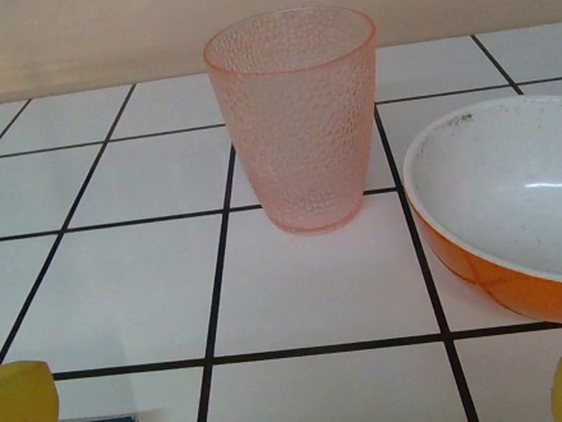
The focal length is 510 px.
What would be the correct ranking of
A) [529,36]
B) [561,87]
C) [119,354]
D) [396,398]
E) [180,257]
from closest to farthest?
[396,398] < [119,354] < [180,257] < [561,87] < [529,36]

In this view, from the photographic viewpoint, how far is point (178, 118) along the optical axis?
1.282ft

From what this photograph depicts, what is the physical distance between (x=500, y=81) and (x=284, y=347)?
262mm

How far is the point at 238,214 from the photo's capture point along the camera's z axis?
0.290m

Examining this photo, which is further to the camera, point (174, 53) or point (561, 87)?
point (174, 53)

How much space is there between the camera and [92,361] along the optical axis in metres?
0.226

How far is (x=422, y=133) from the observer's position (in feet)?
0.733

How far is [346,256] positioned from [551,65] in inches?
9.51

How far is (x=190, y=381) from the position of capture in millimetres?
210

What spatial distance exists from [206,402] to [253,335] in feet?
0.114

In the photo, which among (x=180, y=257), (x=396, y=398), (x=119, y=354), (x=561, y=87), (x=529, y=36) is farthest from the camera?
(x=529, y=36)

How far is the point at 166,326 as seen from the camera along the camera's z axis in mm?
235

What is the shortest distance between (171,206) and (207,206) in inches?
0.90

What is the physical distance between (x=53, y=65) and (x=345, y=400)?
42.9cm

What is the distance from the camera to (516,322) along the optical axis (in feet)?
0.679

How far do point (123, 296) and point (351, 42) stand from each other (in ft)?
0.548

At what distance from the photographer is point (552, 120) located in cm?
22.7

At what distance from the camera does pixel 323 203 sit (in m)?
0.250

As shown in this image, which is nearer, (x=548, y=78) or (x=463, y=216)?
(x=463, y=216)

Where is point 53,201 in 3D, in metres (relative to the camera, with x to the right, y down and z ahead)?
(-0.148, -0.006, 0.329)

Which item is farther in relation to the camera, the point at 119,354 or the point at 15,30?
the point at 15,30

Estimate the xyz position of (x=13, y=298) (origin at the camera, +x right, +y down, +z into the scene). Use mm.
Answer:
(-139, 45, 264)

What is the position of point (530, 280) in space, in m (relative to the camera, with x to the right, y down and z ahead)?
(0.082, 0.023, 0.164)
